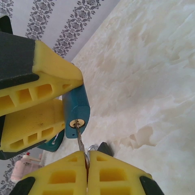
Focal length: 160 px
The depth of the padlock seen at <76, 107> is 10.0 centimetres.
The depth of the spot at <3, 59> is 8.4 centimetres.
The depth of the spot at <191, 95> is 17.1 centimetres.
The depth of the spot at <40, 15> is 59.9 centimetres.
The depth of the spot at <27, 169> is 48.7 centimetres.
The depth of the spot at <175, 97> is 18.8 centimetres.
